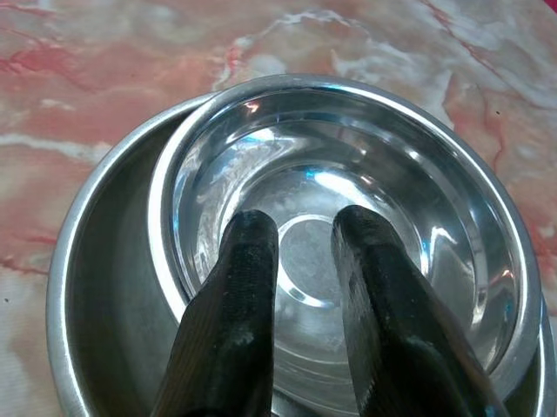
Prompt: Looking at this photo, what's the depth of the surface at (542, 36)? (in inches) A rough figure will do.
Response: Looks like 15 in.

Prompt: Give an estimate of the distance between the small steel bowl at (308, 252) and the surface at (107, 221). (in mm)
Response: About 88 mm.

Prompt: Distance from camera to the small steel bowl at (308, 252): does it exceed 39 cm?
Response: no

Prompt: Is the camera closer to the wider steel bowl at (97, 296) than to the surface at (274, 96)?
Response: yes

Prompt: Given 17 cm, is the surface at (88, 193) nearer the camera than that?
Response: yes

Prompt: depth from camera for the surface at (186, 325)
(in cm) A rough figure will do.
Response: The surface at (186, 325) sits about 6 cm away.

